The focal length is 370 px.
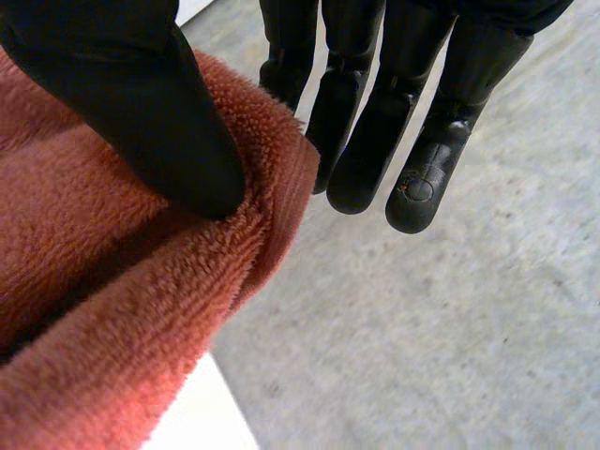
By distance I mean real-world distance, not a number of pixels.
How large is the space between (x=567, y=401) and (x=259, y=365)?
0.487 meters

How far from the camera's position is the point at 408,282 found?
0.632m

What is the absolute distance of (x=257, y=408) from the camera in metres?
0.655

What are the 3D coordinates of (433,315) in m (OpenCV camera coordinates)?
(0.227, 0.155, 0.612)

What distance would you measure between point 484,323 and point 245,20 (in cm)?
78.5

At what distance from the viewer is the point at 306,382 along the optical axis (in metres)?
0.643

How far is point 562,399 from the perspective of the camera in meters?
0.545

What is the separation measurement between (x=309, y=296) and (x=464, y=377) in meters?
0.282

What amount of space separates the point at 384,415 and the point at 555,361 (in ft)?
0.899

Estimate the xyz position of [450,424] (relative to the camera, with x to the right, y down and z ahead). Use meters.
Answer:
(0.241, 0.318, 0.575)

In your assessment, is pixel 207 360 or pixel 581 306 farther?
pixel 207 360

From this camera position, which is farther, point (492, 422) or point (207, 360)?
point (207, 360)

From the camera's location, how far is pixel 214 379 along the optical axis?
65.0 cm

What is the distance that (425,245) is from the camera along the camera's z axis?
637 mm

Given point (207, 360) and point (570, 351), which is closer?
point (570, 351)

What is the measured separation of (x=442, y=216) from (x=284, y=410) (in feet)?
1.430

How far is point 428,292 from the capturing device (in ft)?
2.037

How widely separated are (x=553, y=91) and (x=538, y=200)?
0.197m

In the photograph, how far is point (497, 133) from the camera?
0.643 metres

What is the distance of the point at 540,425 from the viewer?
54.5 cm

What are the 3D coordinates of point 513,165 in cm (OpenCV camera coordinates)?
(37.0, -9.7, 62.6)
